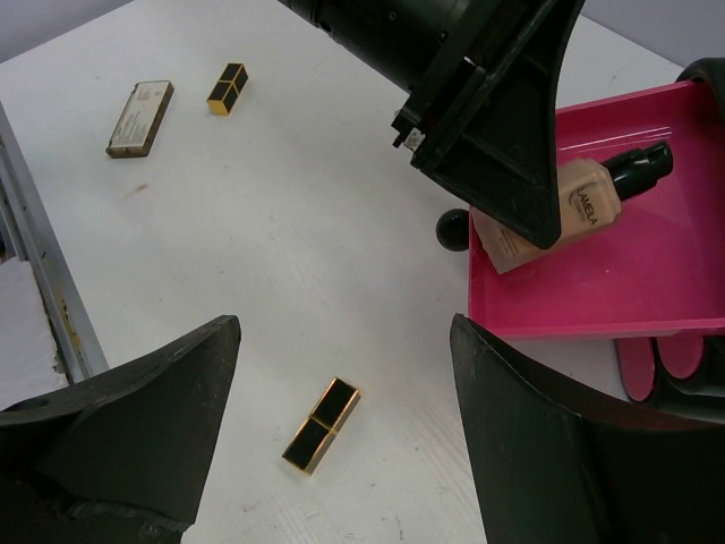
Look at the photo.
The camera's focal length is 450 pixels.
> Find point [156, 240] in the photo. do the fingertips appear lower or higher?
Lower
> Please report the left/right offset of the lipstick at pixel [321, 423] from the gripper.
Left: 0.026 meters
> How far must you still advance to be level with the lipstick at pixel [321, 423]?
0.049 meters
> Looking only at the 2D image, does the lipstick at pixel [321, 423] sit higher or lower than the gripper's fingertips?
Lower
